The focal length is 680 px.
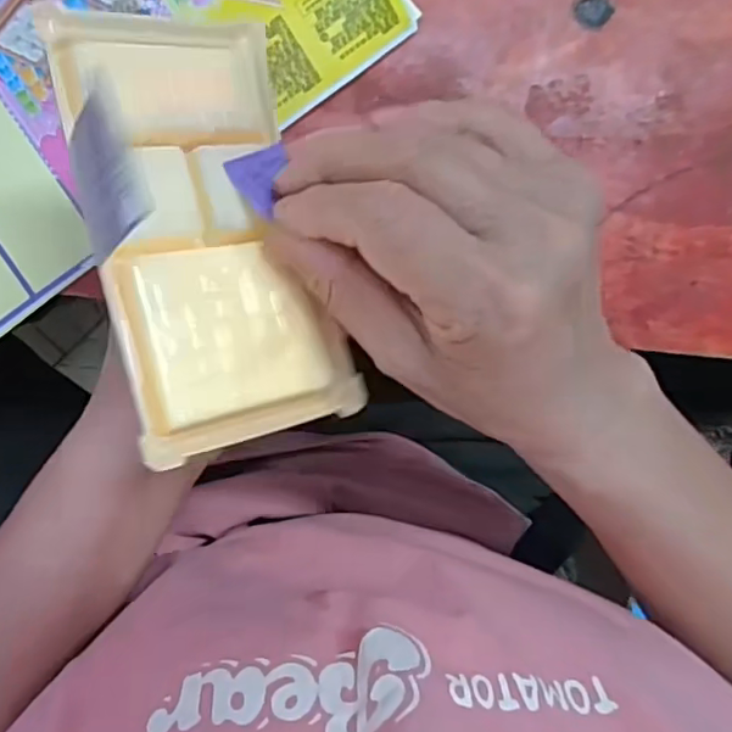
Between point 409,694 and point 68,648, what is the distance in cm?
12.0

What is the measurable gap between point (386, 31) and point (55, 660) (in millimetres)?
284

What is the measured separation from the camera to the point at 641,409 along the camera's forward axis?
0.249m

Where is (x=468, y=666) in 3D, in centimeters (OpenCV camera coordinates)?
(2.9, 9.7, 22.5)

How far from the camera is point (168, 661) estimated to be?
8.16 inches

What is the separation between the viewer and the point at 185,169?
20.9 centimetres

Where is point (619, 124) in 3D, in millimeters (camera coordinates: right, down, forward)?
(104, -105, 326)

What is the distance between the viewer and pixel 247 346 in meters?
0.210

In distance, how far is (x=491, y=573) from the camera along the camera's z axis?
27.3cm

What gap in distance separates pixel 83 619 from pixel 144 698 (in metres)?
0.050

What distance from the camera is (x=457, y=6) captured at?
0.309 metres

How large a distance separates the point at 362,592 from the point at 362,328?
0.106 meters

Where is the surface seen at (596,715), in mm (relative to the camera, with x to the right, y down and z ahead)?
(65, 106, 219)

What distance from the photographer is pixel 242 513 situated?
330mm

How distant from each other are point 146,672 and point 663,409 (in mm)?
196

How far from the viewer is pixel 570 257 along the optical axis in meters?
0.193

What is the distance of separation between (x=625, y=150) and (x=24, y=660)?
12.67 inches

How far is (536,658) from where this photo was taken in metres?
0.233
